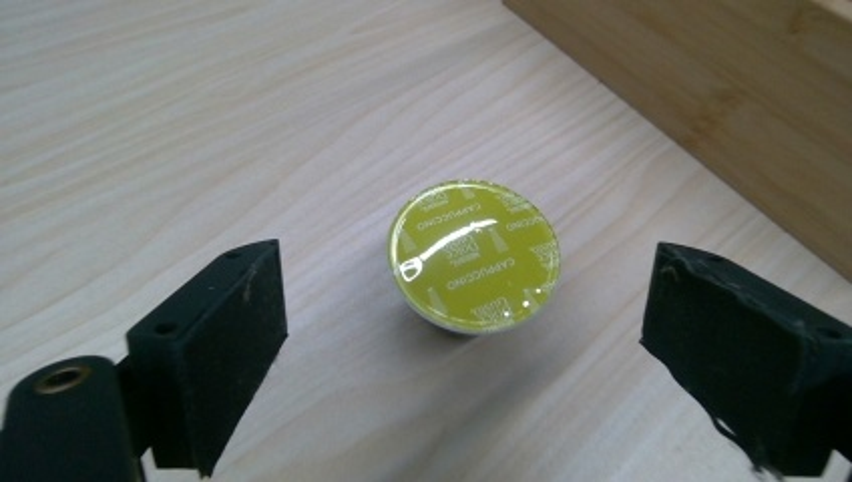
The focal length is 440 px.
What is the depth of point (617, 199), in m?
0.19
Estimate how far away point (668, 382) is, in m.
0.15
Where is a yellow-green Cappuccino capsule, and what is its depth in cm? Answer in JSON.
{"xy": [471, 244], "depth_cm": 13.3}
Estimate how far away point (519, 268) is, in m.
0.13
